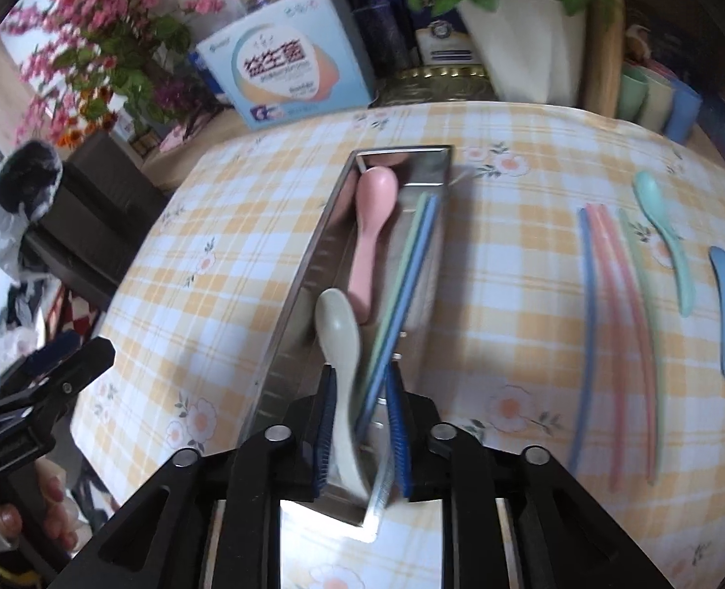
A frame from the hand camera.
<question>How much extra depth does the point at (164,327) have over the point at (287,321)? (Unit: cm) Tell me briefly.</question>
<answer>Around 9.7cm, I think.</answer>
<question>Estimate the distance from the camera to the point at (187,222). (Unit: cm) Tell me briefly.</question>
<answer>I'd estimate 38.4cm.</answer>
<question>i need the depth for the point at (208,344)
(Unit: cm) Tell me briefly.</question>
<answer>That's 25.8cm.</answer>
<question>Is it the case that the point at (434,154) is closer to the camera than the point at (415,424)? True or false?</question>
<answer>False</answer>
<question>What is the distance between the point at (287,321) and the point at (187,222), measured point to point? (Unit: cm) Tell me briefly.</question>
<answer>I get 30.5cm.</answer>
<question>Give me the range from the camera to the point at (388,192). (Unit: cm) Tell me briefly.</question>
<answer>That's 26.4cm.</answer>
